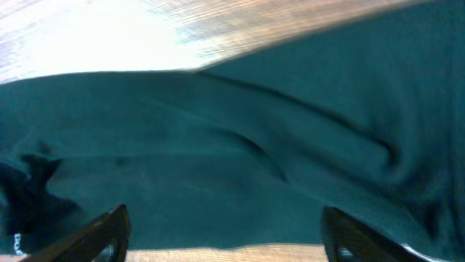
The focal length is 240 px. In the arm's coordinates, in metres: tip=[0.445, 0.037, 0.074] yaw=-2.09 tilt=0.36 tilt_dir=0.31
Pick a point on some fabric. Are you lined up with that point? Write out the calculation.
Fabric: at (315, 124)
Going straight down, the gripper lands at: (259, 159)
Offset right in the image ≈ 0.036 m
Offset up in the image ≈ 0.026 m
Image right, in the arm's axes = (cos(yaw), sin(yaw)) = (cos(-2.09), sin(-2.09)) = (-0.496, -0.868)
Image up, in the arm's axes = (-sin(yaw), cos(yaw)) = (0.868, -0.496)
Move = offset right · image right + offset up · image up = 0.036 · (-0.496, -0.868) + 0.026 · (0.868, -0.496) = (0.005, -0.044) m
Goal = tip + move = (0.445, 0.037) + (0.005, -0.044) = (0.450, -0.007) m
Distance to move = √(0.005² + (-0.044)²) = 0.044 m
Lined up (within 0.02 m)? 0.044 ≥ 0.02, so no
